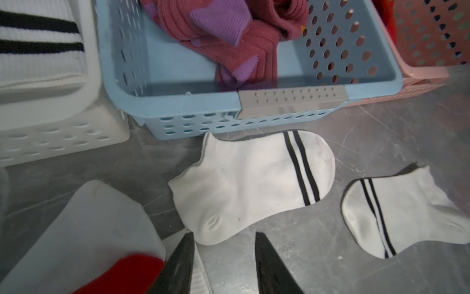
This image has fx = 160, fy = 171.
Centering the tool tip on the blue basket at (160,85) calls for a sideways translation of 0.068 metres left.
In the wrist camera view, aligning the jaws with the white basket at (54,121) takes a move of 0.075 metres left and 0.065 metres up.
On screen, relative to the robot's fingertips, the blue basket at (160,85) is higher.
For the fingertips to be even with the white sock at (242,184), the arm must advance 0.070 metres.
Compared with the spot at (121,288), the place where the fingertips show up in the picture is higher.
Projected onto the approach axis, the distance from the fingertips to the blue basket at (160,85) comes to 0.116 metres.
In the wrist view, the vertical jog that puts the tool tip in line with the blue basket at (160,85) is 0.065 metres up.
